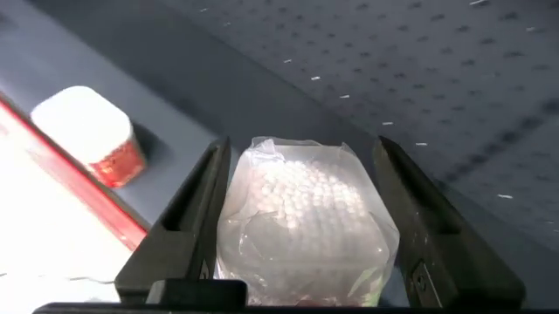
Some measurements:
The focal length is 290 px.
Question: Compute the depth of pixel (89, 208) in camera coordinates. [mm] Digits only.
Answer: 334

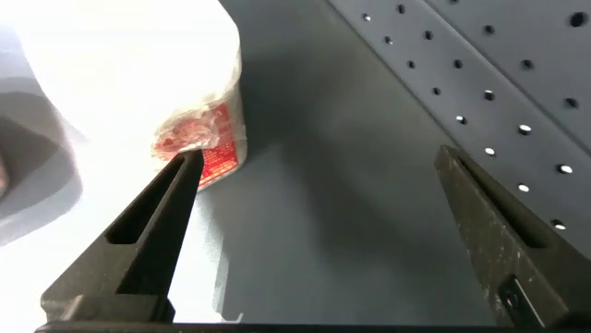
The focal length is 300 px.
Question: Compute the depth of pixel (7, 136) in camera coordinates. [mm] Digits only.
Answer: 164

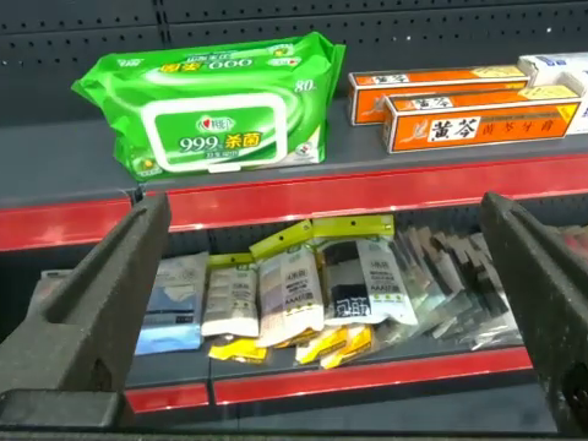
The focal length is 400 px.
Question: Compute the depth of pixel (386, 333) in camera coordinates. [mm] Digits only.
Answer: 697

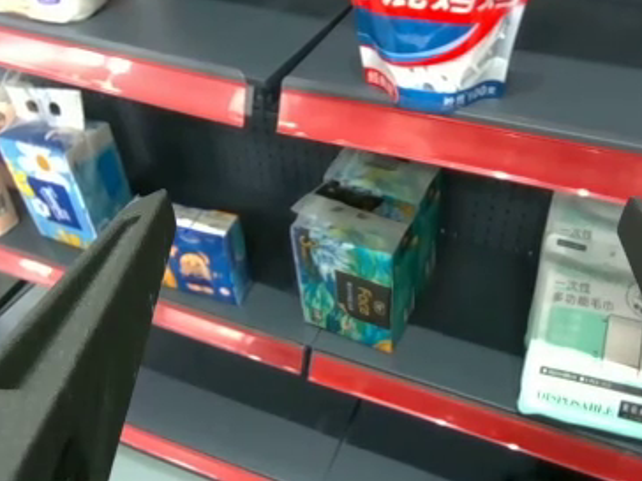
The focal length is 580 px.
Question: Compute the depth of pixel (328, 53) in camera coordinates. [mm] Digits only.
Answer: 544

